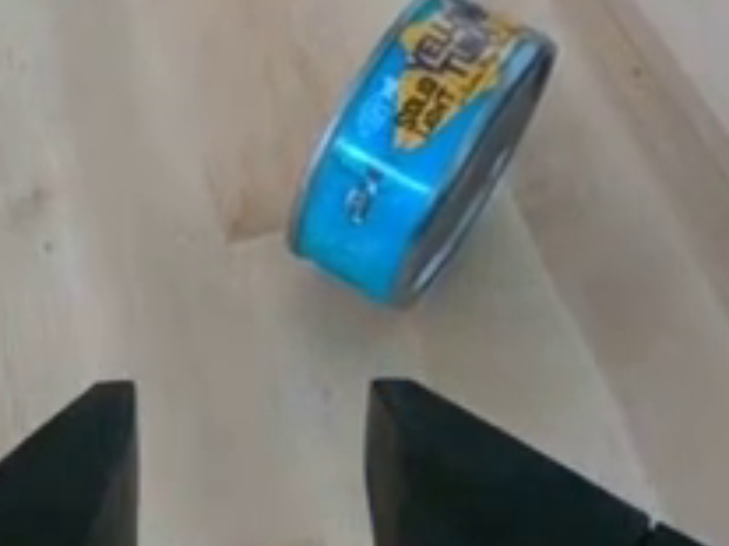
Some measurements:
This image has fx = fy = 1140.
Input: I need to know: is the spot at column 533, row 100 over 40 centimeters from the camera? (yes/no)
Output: no
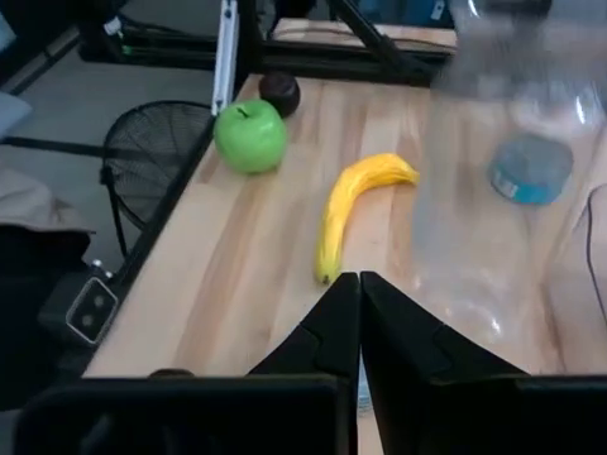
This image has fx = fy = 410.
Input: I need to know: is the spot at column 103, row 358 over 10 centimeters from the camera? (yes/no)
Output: yes
